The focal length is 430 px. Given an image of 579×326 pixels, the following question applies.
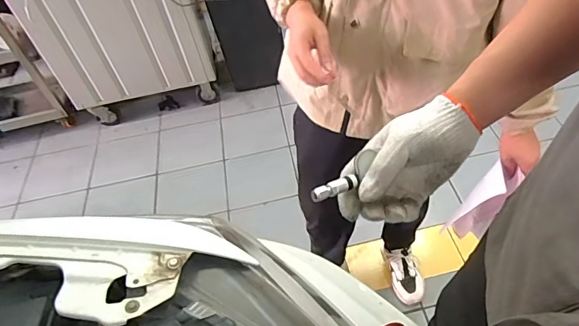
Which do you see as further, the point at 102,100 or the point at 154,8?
the point at 102,100

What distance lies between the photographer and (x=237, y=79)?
240.6cm

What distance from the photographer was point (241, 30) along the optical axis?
223.0 centimetres

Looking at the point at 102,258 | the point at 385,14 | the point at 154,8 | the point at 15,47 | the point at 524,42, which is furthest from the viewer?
the point at 15,47

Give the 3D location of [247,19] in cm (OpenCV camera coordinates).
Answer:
(-19.6, -70.6, 219.3)

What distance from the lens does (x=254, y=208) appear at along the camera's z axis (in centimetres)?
181.7

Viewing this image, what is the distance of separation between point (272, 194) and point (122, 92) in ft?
3.259

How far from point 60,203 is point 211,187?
70.9 centimetres

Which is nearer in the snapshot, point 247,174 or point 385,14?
point 385,14

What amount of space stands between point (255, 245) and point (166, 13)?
5.300 ft

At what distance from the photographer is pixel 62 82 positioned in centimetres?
226.0

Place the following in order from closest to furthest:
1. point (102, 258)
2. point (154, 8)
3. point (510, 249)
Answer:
point (510, 249) → point (102, 258) → point (154, 8)

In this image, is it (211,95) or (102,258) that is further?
(211,95)

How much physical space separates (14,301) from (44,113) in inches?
85.36

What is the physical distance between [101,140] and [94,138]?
45mm

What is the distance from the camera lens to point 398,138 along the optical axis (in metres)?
0.397

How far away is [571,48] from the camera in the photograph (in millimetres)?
379

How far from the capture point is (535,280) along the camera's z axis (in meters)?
0.288

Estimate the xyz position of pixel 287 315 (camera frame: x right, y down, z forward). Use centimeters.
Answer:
(-0.1, 20.8, 57.5)

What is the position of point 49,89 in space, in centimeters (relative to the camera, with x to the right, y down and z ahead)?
(-129.6, -39.3, 251.7)

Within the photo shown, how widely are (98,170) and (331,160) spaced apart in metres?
1.592

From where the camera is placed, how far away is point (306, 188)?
1.068m

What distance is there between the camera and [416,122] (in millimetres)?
403
